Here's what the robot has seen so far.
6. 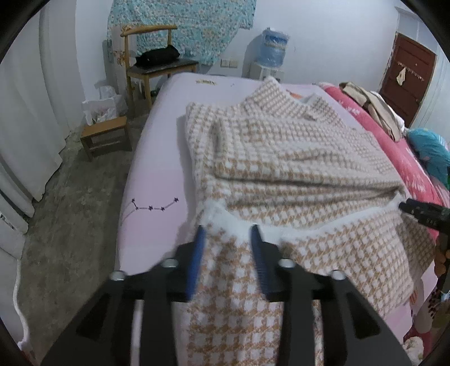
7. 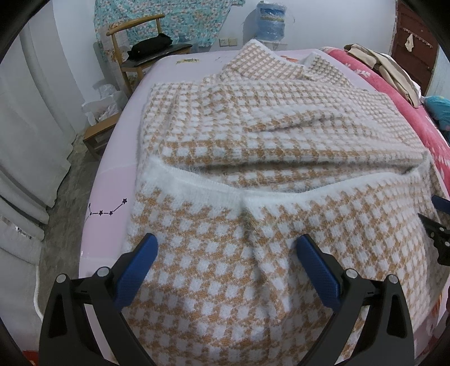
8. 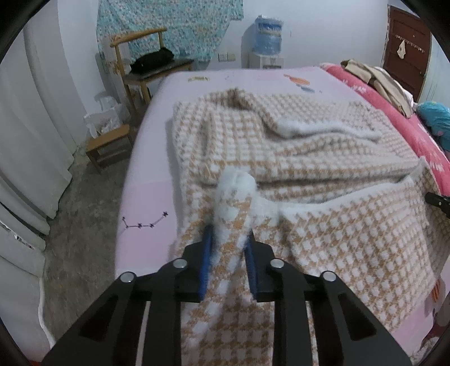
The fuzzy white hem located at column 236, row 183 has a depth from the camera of 10.5cm.
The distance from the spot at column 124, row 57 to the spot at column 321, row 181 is 166.9cm.
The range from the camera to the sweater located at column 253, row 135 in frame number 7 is 13.1cm.
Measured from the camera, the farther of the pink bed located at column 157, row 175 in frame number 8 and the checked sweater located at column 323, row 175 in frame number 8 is the pink bed.
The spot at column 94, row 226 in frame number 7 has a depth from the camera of 13.2cm.
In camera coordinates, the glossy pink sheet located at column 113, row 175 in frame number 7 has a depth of 16.2cm.
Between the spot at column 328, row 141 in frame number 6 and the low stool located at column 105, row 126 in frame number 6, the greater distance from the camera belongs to the low stool located at column 105, row 126 in frame number 6.
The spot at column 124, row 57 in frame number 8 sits 95.3cm from the camera.
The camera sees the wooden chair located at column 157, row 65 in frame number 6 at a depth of 82.1cm.
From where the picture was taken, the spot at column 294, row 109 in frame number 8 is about 21.3cm away.
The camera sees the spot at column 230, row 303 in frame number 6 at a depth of 10.8cm.
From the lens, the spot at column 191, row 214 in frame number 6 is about 17.6cm away.
